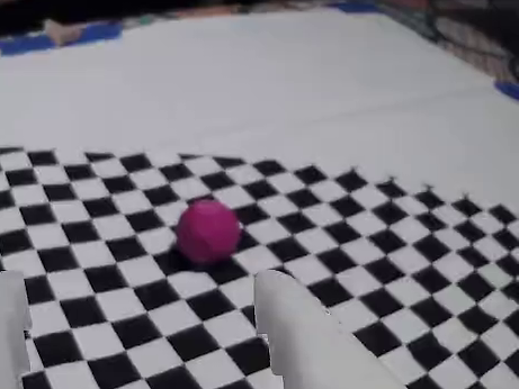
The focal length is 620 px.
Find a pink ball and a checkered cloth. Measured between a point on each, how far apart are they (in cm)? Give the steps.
Pink ball: at (207, 231), depth ≈ 31.4 cm
Checkered cloth: at (150, 356), depth ≈ 27.3 cm
Difference in the image plane ≈ 6.1 cm
Depth difference = 31.4 − 27.3 = 4.1 cm
Total distance = √(difference in the image plane² + depth difference²) = √(6.1² + 4.1²) = 7.3 cm
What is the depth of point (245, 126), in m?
0.466
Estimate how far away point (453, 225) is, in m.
0.369
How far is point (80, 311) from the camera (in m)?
0.293
